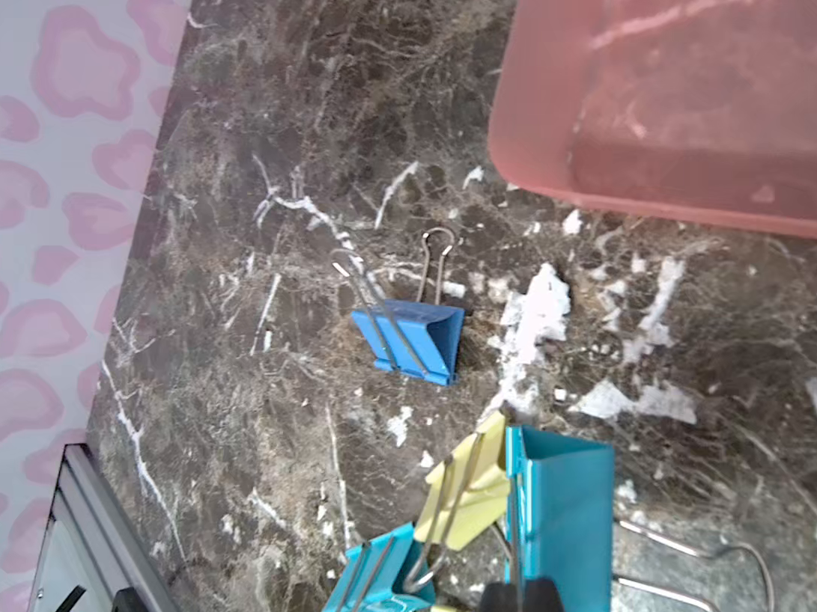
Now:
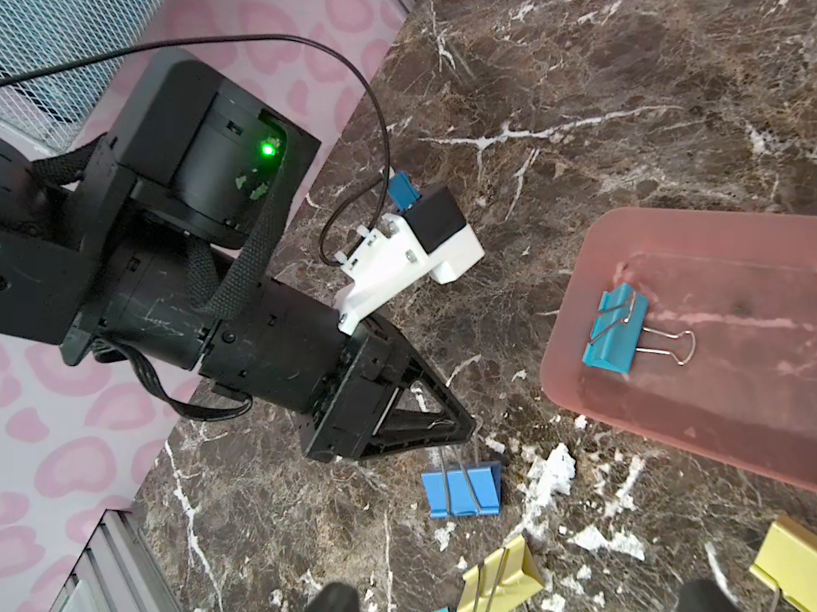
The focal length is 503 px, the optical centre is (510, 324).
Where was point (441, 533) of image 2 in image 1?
[396, 422]
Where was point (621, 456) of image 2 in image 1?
[642, 264]
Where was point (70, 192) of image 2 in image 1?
moved
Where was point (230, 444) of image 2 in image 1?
[159, 351]
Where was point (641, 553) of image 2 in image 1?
[690, 412]
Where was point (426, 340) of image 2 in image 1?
[345, 162]
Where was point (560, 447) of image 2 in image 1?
[544, 271]
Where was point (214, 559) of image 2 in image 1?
[164, 486]
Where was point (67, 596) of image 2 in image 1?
[49, 540]
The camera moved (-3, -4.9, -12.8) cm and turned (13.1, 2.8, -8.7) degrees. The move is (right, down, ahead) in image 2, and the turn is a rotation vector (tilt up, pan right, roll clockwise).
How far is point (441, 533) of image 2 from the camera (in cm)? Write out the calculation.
In image 1: (396, 422)
Lens distortion: small, but non-square pixels can throw off triangulation
Depth ~ 36.4 cm
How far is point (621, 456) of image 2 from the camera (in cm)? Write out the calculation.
In image 1: (642, 264)
Lens distortion: small, but non-square pixels can throw off triangulation
Depth ~ 31.7 cm
